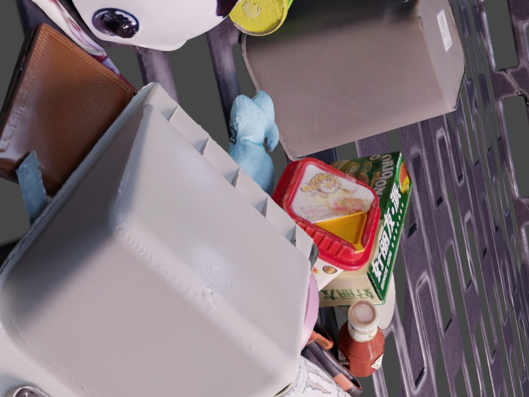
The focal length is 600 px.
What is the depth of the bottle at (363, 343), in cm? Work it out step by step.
Edges: (360, 300), (360, 377)
True span ≈ 9.8 cm
Span in pixels = 377 − 300 = 77 px
Distance from the camera = focal length × true span ÷ span in pixels = 600 × 9.8 ÷ 77 = 76.4 cm
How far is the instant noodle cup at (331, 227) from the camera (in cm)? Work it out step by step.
Edges: (305, 157), (362, 267)
True span ≈ 13.7 cm
Span in pixels = √((362 − 305)² + (267 − 157)²) = 124 px
Distance from the camera = focal length × true span ÷ span in pixels = 600 × 13.7 ÷ 124 = 66.3 cm
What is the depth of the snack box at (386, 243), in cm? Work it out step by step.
Edges: (389, 152), (375, 305)
True span ≈ 20.5 cm
Span in pixels = √((389 − 375)² + (305 − 152)²) = 154 px
Distance from the camera = focal length × true span ÷ span in pixels = 600 × 20.5 ÷ 154 = 79.9 cm
